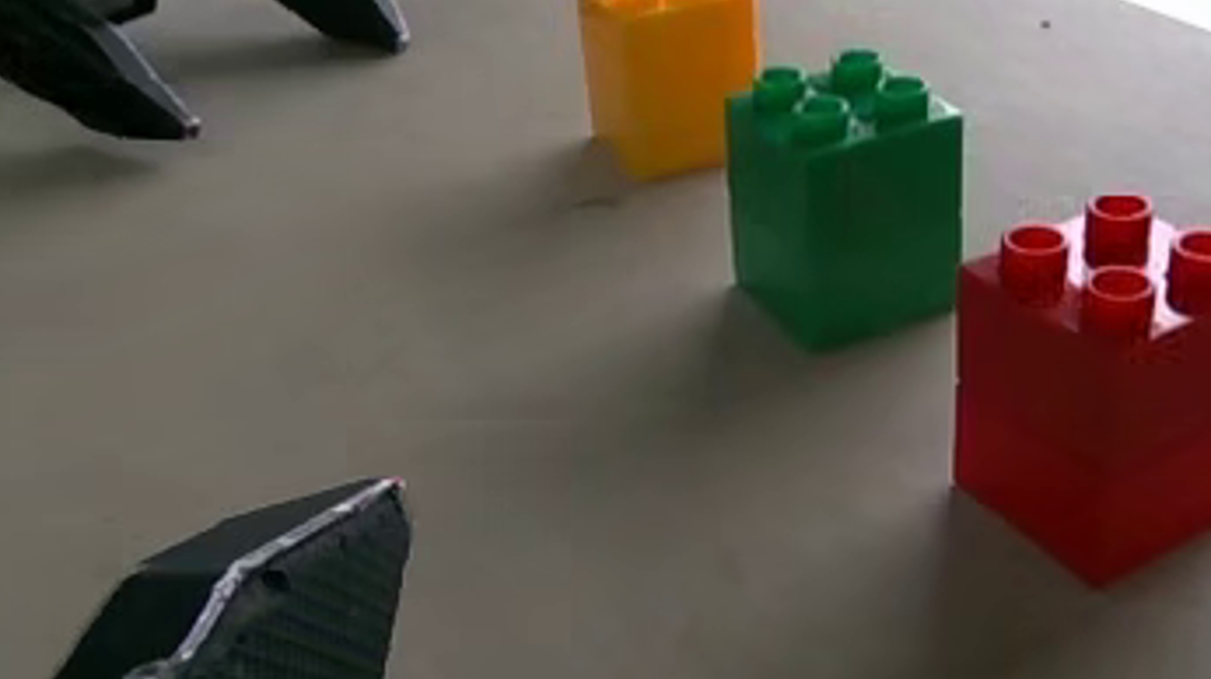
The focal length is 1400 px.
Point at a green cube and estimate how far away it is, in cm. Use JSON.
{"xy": [845, 162], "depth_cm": 22.4}
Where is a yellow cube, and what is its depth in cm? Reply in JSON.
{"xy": [673, 29], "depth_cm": 28.4}
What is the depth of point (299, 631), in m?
0.082
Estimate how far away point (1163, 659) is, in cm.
17.0
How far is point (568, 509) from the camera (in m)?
0.202
